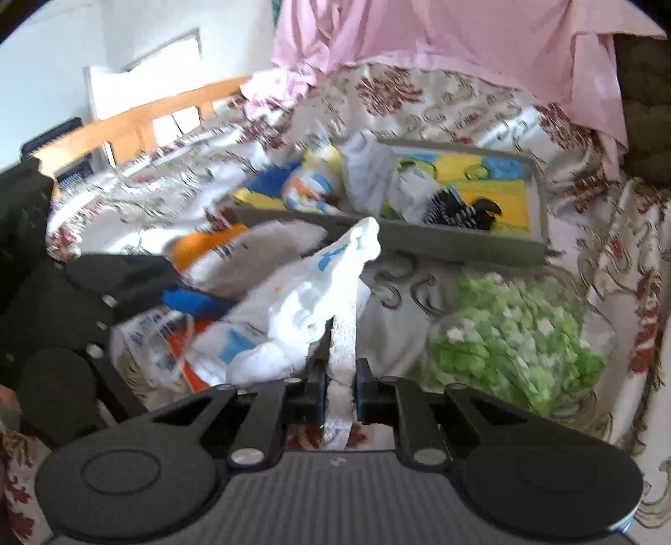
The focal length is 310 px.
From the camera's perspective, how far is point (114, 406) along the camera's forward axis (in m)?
0.098

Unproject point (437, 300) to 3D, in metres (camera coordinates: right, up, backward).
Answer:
(0.090, -0.008, -0.279)

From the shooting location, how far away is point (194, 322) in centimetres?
20.0

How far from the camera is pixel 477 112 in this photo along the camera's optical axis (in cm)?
46.0

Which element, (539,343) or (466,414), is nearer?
(466,414)

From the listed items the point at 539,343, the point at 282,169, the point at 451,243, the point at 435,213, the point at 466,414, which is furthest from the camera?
the point at 282,169

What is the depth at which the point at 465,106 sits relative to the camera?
0.480 meters

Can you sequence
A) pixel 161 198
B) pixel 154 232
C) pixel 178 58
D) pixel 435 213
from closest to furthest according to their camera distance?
pixel 435 213 < pixel 154 232 < pixel 161 198 < pixel 178 58

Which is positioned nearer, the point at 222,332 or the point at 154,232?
the point at 222,332

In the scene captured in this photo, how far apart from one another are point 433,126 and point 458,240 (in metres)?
0.353

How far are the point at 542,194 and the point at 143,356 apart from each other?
420 mm

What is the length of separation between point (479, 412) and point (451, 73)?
0.709 metres

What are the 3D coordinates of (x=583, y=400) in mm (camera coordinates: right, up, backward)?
(186, -82, -172)

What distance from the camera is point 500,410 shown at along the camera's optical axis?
0.070m

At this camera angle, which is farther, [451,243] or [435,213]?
[435,213]

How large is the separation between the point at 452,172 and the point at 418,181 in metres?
0.134

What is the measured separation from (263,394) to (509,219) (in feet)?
1.045

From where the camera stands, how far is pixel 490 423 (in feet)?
0.229

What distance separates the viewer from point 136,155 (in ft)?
1.732

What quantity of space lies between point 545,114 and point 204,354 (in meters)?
0.638

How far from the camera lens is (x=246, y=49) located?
102.0 centimetres

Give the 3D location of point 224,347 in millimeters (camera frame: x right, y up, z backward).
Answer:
(-67, -32, -172)

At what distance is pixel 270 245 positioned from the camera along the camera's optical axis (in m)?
0.242
